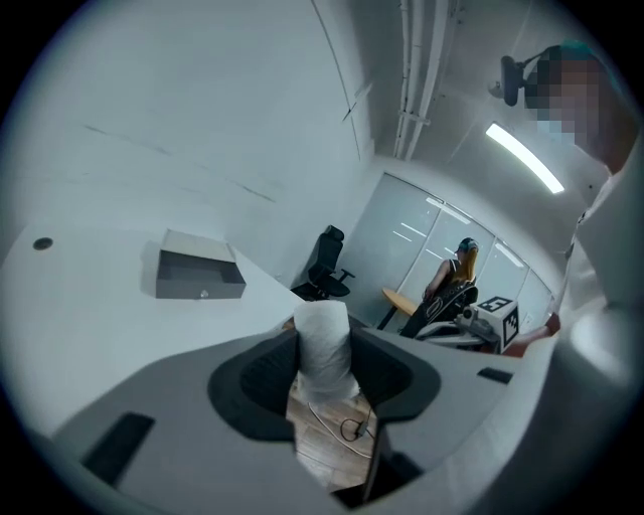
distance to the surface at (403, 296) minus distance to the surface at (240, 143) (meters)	1.51
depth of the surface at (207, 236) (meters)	0.64
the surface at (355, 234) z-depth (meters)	2.28
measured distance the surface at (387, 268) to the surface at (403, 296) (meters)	0.48
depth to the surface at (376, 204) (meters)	2.18
